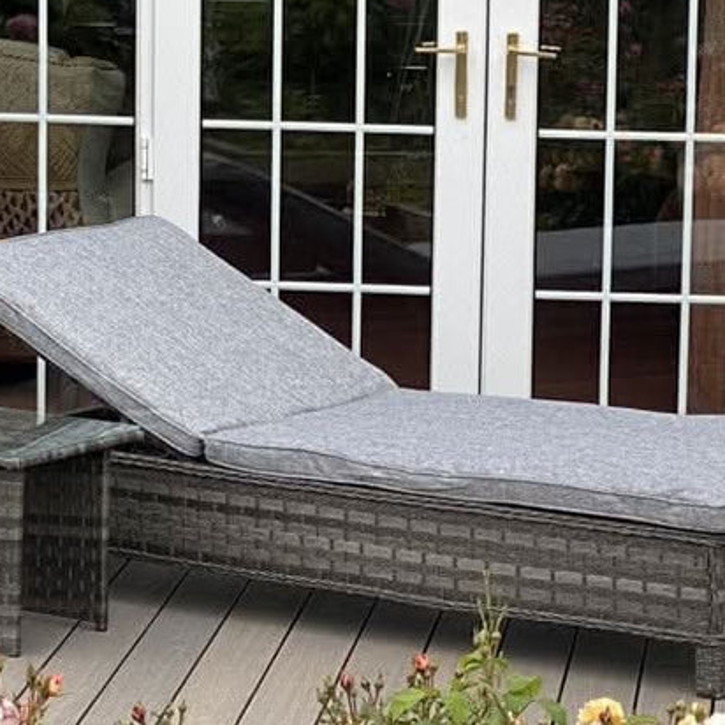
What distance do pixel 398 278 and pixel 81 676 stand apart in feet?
6.29

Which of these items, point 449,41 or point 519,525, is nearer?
point 519,525

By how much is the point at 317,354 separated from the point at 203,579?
0.55 m

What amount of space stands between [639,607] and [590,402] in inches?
69.0

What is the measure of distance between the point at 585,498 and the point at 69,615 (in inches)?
44.7

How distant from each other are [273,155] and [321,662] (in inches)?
73.9

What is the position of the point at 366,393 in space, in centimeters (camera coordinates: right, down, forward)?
(1, 7, 583)

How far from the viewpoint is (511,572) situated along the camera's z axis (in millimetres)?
5045

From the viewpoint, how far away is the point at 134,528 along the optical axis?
547 centimetres

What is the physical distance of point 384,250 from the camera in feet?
21.8

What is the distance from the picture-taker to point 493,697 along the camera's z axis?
2.84 meters

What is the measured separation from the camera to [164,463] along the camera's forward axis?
5402 mm

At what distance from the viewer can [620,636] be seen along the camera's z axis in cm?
535

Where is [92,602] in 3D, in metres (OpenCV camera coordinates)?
(-0.54, 0.48, 5.33)

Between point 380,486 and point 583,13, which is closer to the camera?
point 380,486

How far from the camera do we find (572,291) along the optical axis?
6.57 metres

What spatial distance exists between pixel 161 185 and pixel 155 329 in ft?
3.82

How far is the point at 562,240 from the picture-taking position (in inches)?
258

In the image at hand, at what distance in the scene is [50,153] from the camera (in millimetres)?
6725

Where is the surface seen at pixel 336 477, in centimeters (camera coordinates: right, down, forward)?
(-5, 23, 519)

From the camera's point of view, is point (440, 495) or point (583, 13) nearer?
point (440, 495)
